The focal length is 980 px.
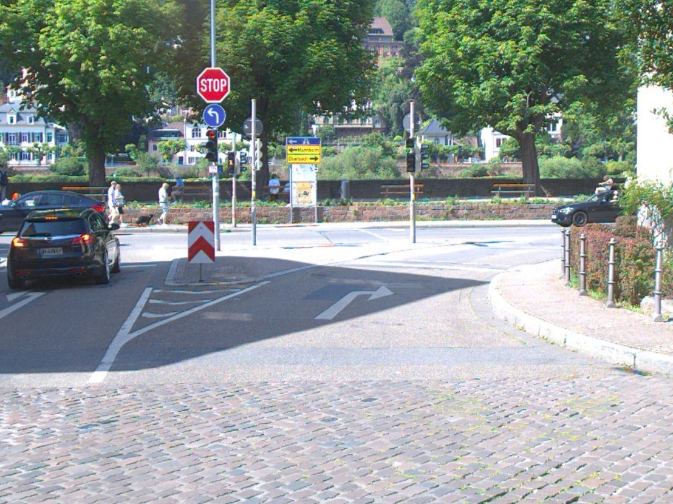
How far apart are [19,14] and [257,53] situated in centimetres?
1091

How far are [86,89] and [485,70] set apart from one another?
758 inches

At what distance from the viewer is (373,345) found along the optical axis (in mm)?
11039

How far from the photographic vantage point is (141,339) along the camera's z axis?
38.1 ft

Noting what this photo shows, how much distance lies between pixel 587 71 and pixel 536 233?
18647mm

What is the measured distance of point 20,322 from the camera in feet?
44.6

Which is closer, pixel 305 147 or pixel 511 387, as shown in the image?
pixel 511 387

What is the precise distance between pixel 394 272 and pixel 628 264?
851cm

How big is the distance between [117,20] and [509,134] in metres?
21.4

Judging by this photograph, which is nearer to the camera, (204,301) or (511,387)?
(511,387)

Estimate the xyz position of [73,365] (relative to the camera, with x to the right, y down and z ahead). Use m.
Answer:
(-2.62, 1.08, 9.91)

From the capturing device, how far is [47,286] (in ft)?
63.4

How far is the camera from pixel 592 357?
1013 centimetres

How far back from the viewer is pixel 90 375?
365 inches

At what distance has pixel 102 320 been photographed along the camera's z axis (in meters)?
13.5

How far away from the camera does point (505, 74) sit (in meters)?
54.2

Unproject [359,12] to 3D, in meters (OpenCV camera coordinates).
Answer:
(1.09, -10.93, 46.54)

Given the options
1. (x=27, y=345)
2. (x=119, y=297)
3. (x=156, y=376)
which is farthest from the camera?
(x=119, y=297)

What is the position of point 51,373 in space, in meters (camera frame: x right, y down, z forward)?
(-2.68, 1.09, 9.39)

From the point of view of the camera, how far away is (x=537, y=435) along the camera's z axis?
6.72 metres

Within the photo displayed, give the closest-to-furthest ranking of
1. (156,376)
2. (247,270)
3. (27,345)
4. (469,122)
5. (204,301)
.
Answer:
(156,376), (27,345), (204,301), (247,270), (469,122)

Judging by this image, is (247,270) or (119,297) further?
(247,270)

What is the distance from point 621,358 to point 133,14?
117 ft
